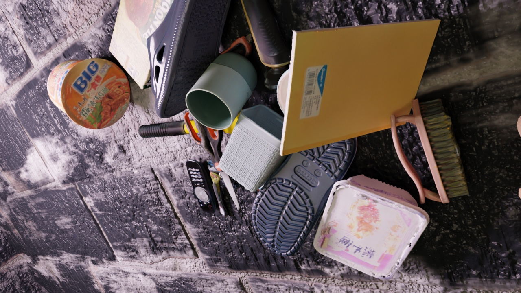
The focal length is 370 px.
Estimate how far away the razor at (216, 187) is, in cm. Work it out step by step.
Edge pixels: (211, 160), (225, 216)
True span parallel to the image plane ~ 12.3 cm
Apparent span = sqrt((225 - 211)**2 + (216 - 160)**2) = 58 px
Distance = focal length * true span / apparent span = 370 * 12.3 / 58 = 78.5 cm
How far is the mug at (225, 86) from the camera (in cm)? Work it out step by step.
Edge pixels: (246, 57), (200, 122)
True span parallel to the image plane ~ 13.0 cm
Apparent span = sqrt((246 - 200)**2 + (122 - 57)**2) = 80 px
Distance = focal length * true span / apparent span = 370 * 13.0 / 80 = 60.1 cm
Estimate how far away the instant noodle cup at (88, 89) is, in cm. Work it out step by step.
Edge pixels: (47, 92), (130, 92)
True span parallel to the image plane ~ 18.1 cm
Apparent span = 130 - 47 = 83 px
Distance = focal length * true span / apparent span = 370 * 18.1 / 83 = 80.7 cm
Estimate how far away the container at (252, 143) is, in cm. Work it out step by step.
Edge pixels: (273, 110), (241, 184)
True span parallel to the image plane ~ 13.4 cm
Apparent span = sqrt((273 - 241)**2 + (184 - 110)**2) = 81 px
Distance = focal length * true span / apparent span = 370 * 13.4 / 81 = 61.2 cm
